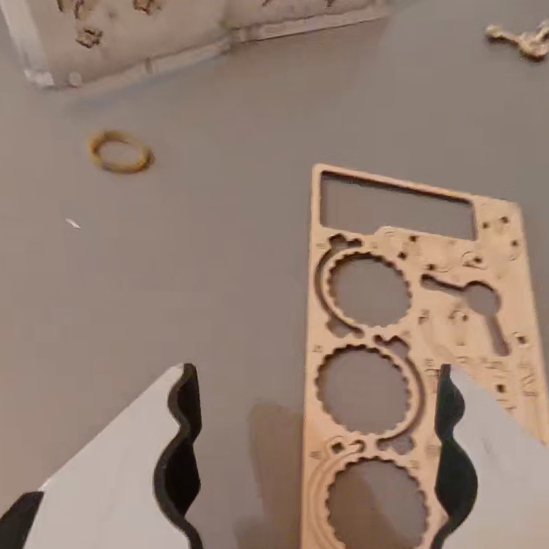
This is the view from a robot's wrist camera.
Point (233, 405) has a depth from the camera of 17 cm.
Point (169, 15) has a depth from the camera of 25 cm.
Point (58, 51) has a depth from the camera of 23 cm.
